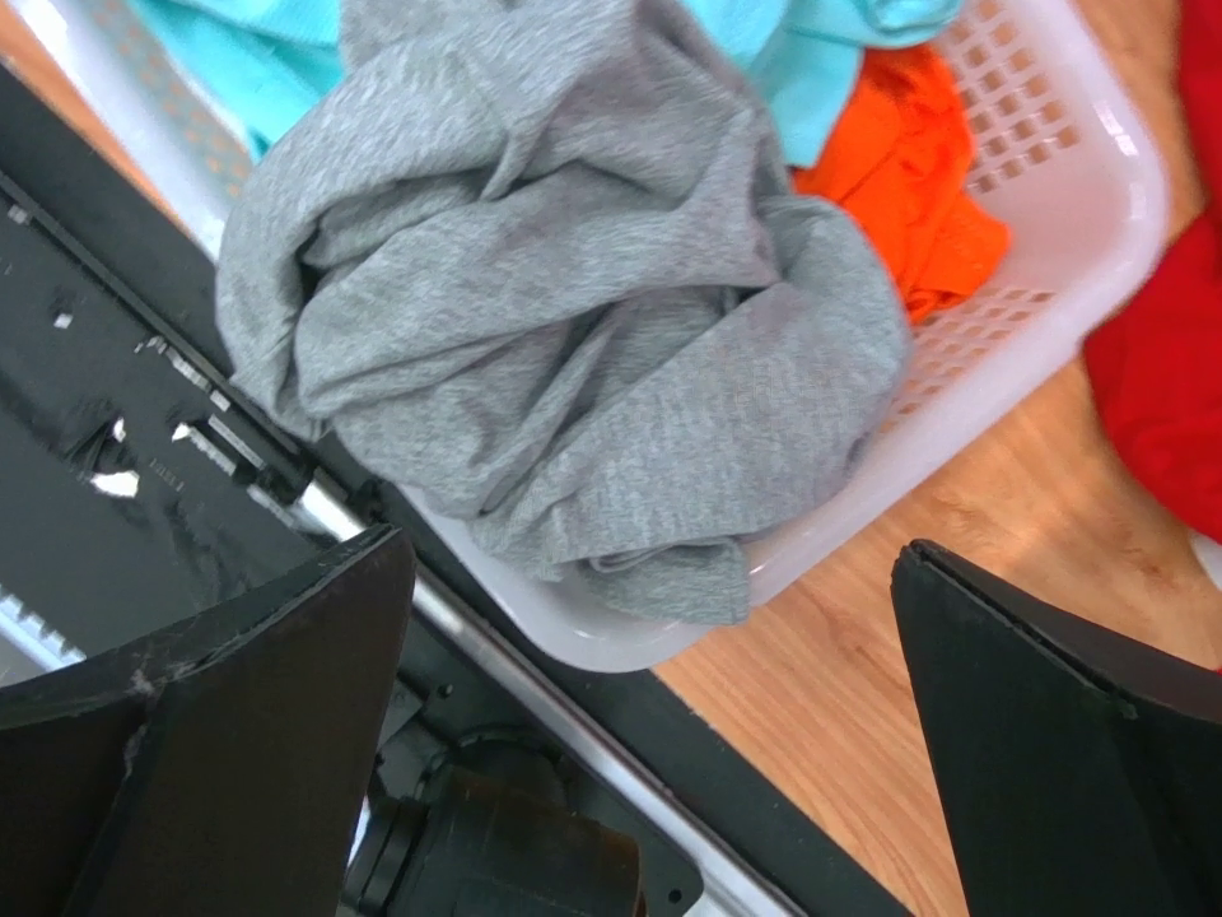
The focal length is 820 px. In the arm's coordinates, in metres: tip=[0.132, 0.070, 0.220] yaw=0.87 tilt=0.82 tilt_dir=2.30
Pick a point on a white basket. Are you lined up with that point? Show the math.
White basket: at (1066, 180)
Where the gripper would land if lowered straight down: (620, 503)
Offset right in the image ≈ 0.169 m
Offset up in the image ≈ 0.104 m
Image right, in the arm's axes = (cos(yaw), sin(yaw)) = (cos(0.87), sin(0.87)) = (0.645, 0.764)
Image up, in the arm's axes = (-sin(yaw), cos(yaw)) = (-0.764, 0.645)
Move = offset right × image right + offset up × image up = 0.169 × (0.645, 0.764) + 0.104 × (-0.764, 0.645) = (0.030, 0.196) m
Goal = tip + move = (0.132, 0.070) + (0.030, 0.196) = (0.162, 0.266) m
Length of the move = √(0.030² + 0.196²) = 0.198 m
Lined up (within 0.02 m)? 0.198 ≥ 0.02, so no
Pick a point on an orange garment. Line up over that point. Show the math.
Orange garment: at (890, 173)
Where the gripper would land if lowered straight down: (620, 503)
Offset right in the image ≈ 0.109 m
Offset up in the image ≈ 0.109 m
Image right, in the arm's axes = (cos(yaw), sin(yaw)) = (cos(0.87), sin(0.87)) = (0.645, 0.764)
Image up, in the arm's axes = (-sin(yaw), cos(yaw)) = (-0.764, 0.645)
Move = offset right × image right + offset up × image up = 0.109 × (0.645, 0.764) + 0.109 × (-0.764, 0.645) = (-0.013, 0.154) m
Goal = tip + move = (0.132, 0.070) + (-0.013, 0.154) = (0.119, 0.224) m
Length of the move = √((-0.013)² + 0.154²) = 0.155 m
Lined up already (within 0.02 m)? 0.155 ≥ 0.02, so no
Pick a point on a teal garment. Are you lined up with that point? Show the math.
Teal garment: at (256, 46)
Where the gripper would land if lowered straight down: (620, 503)
Offset right in the image ≈ -0.106 m
Offset up in the image ≈ 0.138 m
Image right, in the arm's axes = (cos(yaw), sin(yaw)) = (cos(0.87), sin(0.87)) = (0.645, 0.764)
Image up, in the arm's axes = (-sin(yaw), cos(yaw)) = (-0.764, 0.645)
Move = offset right × image right + offset up × image up = -0.106 × (0.645, 0.764) + 0.138 × (-0.764, 0.645) = (-0.174, 0.008) m
Goal = tip + move = (0.132, 0.070) + (-0.174, 0.008) = (-0.042, 0.078) m
Length of the move = √((-0.174)² + 0.008²) = 0.174 m
Lined up (within 0.02 m)? 0.174 ≥ 0.02, so no
